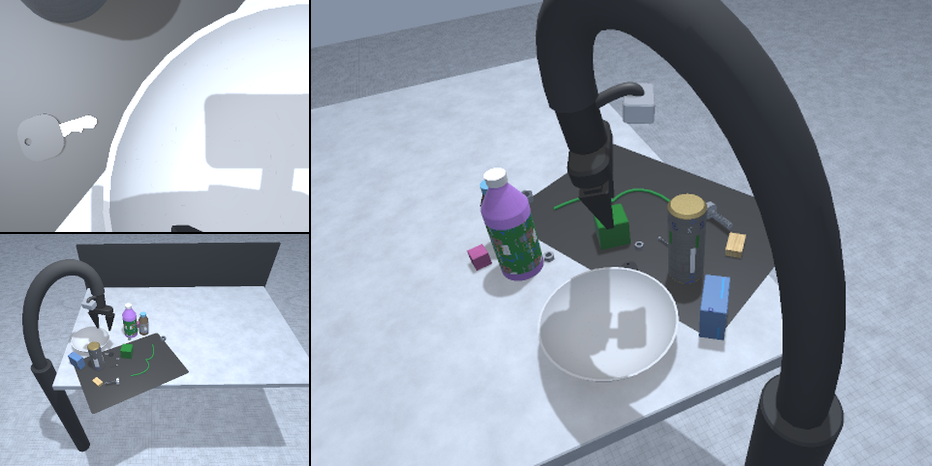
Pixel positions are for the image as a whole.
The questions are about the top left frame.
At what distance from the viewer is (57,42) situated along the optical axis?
27.5 centimetres

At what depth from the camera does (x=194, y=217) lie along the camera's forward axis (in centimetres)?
28.3

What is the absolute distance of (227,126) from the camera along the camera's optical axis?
0.282 meters

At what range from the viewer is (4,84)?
0.899 ft

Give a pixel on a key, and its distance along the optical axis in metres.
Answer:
(49, 135), 0.275 metres

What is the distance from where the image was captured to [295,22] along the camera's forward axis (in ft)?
0.845

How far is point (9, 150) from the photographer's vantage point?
0.276 metres

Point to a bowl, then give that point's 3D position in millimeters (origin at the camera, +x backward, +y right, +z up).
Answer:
(279, 158), at (-286, 65, -22)
